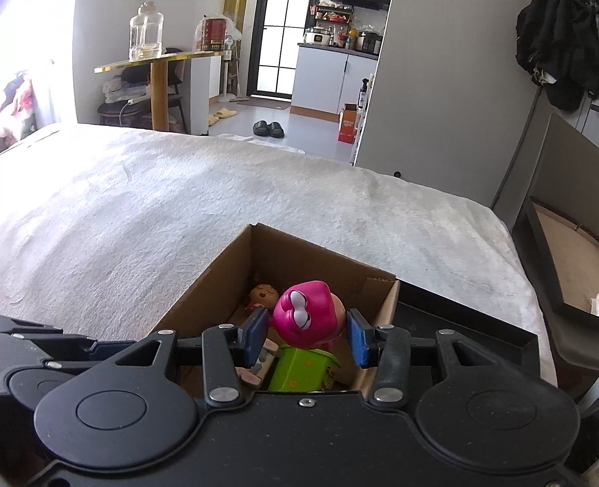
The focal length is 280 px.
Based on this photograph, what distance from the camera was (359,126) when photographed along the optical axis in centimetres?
165.4

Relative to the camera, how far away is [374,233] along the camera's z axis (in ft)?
1.54

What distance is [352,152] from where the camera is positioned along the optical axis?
1.77 m

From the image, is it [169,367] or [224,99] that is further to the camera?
[224,99]

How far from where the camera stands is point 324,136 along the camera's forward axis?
84.28 inches

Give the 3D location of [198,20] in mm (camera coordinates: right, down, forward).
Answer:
(-664, -1376, 1179)

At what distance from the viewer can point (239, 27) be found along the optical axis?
2354mm

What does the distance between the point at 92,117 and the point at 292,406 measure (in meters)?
1.84

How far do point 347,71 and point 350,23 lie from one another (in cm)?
66.8

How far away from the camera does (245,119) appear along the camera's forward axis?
2251mm

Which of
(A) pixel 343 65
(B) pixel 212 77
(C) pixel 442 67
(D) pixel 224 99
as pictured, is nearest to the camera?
(C) pixel 442 67

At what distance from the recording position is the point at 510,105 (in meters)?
1.06

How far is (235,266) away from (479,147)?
156.5cm

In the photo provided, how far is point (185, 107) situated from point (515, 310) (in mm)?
1880

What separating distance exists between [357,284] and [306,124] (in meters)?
2.36

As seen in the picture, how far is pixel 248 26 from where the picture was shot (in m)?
2.35

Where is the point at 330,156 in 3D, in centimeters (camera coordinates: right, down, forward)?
(16.1, -62.6, 185.5)

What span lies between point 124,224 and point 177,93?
4.742 feet

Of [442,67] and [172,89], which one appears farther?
[172,89]

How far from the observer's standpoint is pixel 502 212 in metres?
1.36

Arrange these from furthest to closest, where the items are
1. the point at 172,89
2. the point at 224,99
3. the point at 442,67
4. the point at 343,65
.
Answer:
the point at 224,99, the point at 343,65, the point at 172,89, the point at 442,67

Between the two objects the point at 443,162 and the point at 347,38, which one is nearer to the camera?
the point at 443,162

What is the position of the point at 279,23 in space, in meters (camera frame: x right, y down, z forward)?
(-0.303, -2.450, 2.328)
